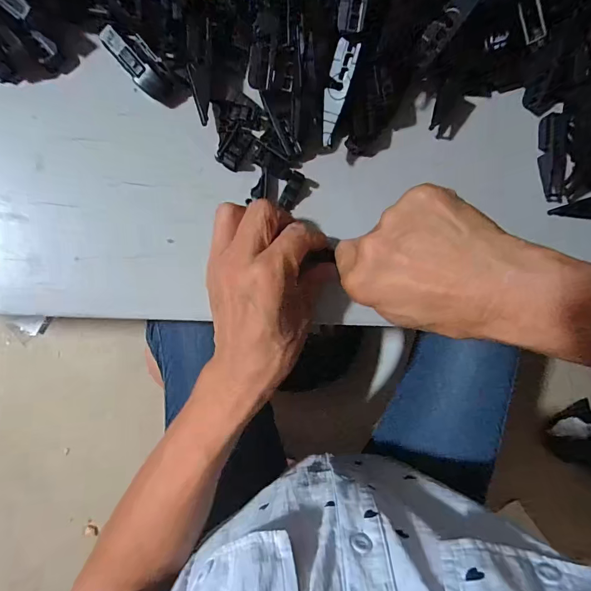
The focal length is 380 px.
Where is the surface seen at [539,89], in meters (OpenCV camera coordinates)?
(0.190, -0.160, 0.292)

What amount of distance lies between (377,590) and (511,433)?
27.1 cm

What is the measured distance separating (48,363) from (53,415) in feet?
0.35

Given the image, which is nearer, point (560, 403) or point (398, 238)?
point (398, 238)

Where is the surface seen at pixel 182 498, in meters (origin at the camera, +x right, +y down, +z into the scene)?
(-0.078, 0.140, 0.259)

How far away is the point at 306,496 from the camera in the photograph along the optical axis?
11.32 inches

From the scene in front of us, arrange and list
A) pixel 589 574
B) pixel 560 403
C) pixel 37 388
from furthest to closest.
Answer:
pixel 37 388 > pixel 560 403 > pixel 589 574

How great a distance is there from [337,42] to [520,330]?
0.21m

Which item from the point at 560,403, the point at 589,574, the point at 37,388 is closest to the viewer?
the point at 589,574

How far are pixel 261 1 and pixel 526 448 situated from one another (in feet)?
1.48

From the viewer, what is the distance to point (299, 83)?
25.8 centimetres

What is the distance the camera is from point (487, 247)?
19.3cm

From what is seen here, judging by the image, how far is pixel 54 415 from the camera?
0.77 metres

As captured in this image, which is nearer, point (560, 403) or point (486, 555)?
point (486, 555)

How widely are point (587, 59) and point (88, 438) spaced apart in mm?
956

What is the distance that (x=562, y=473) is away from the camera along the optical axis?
1.137 ft

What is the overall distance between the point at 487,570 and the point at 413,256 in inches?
6.91

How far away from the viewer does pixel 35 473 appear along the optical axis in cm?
74.7

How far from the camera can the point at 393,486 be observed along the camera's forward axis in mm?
311

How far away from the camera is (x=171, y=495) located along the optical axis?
0.26 meters

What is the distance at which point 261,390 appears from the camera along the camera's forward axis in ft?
0.80

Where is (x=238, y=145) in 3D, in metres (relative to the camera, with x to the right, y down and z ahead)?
(-0.041, -0.107, 0.268)
